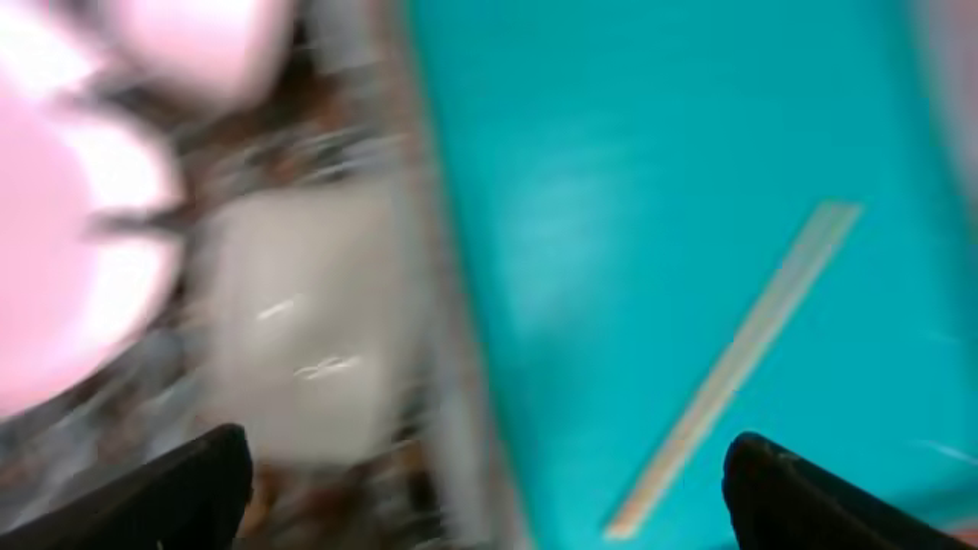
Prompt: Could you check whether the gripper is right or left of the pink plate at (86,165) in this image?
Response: right

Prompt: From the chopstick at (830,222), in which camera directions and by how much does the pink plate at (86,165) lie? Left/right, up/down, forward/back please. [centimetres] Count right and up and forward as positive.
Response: [-39.1, 1.8, -7.2]

